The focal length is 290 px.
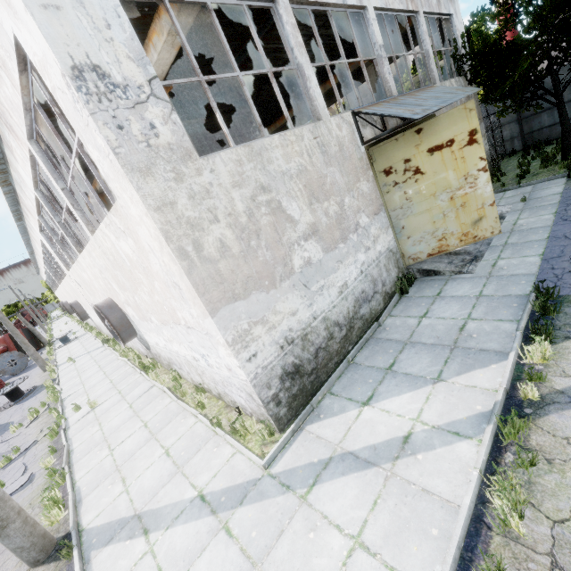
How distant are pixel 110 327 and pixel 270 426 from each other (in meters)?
8.97

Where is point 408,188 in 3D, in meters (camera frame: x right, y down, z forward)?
(3.66, -2.89, 8.52)

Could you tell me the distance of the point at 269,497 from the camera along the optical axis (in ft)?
15.6

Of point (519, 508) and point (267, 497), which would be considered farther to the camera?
point (267, 497)

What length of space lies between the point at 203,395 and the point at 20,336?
20.4m

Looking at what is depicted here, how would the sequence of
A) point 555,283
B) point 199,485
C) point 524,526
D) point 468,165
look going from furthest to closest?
point 468,165
point 555,283
point 199,485
point 524,526

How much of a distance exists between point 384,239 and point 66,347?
3009cm

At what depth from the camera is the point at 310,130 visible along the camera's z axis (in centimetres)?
682

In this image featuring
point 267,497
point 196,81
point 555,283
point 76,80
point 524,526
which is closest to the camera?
point 524,526

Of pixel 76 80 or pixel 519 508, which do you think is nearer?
pixel 519 508

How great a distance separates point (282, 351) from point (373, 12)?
34.9 ft

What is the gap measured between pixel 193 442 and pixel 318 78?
894 inches

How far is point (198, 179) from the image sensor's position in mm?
4977

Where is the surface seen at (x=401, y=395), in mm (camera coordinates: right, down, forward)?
(2200, 2099, 5438)

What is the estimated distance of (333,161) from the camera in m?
7.32

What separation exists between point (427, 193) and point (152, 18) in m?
9.34

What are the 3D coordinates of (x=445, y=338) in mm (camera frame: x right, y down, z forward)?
(3523, 1168, 6281)

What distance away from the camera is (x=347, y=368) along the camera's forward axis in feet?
22.3

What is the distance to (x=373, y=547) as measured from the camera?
357cm

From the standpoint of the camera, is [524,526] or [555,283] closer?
[524,526]

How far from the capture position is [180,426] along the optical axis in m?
7.61

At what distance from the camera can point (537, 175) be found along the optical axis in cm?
1305

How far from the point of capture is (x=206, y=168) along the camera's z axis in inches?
200
